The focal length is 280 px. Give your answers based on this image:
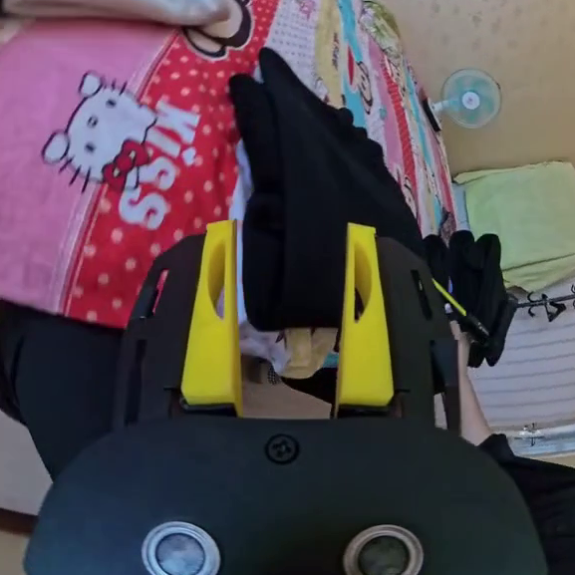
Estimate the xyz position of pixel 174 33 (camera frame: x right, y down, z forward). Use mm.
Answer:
(-136, -281, 218)

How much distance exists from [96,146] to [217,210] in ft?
0.390

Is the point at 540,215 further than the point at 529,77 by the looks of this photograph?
Yes

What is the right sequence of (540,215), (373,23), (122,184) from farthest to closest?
(540,215)
(373,23)
(122,184)

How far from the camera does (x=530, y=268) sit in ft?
6.170

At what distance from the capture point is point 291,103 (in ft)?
0.934

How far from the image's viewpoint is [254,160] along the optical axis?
0.268 meters

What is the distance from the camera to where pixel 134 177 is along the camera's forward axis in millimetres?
189

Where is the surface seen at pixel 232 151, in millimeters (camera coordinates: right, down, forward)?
(-58, -137, 262)

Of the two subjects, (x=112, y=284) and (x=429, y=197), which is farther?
(x=429, y=197)

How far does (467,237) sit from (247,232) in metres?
0.845

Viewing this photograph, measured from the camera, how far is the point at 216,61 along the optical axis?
0.258 metres

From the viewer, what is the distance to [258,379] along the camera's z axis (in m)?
1.129

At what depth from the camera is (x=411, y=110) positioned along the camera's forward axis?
1.076 metres

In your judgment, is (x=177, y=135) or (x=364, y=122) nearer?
(x=177, y=135)

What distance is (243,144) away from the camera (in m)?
0.273

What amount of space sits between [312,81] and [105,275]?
468mm

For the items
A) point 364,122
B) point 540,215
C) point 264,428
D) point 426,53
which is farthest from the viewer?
point 540,215

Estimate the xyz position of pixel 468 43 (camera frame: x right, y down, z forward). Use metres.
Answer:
(1.155, -1.456, 1.067)

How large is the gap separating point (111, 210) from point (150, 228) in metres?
0.034

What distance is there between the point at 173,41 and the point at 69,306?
29.2cm

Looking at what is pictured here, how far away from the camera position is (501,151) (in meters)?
1.866

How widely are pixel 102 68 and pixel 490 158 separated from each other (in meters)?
2.900
